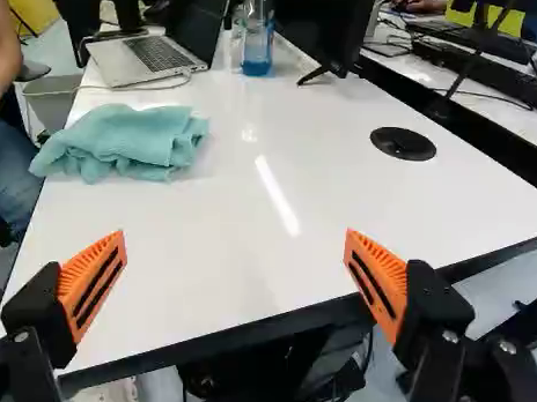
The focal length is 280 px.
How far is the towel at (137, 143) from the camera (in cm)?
34.0
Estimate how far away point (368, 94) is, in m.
0.537
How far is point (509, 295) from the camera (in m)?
1.015
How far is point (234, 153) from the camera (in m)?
0.386
